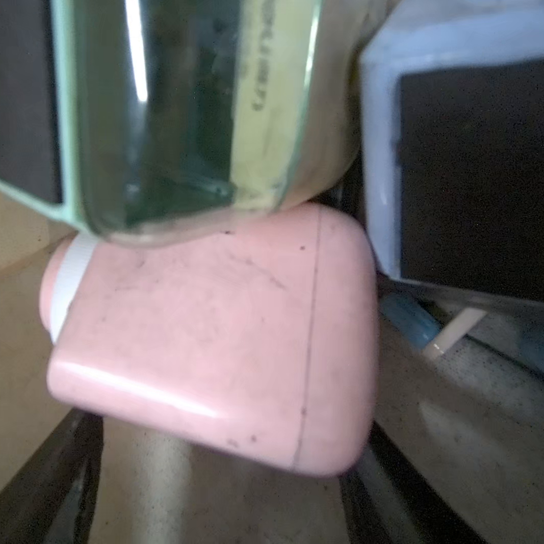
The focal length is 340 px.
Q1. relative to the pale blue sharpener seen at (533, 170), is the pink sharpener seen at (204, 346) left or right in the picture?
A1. left

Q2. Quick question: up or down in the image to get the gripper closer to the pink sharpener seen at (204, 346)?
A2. up

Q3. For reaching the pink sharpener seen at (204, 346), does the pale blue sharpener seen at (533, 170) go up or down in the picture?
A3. down

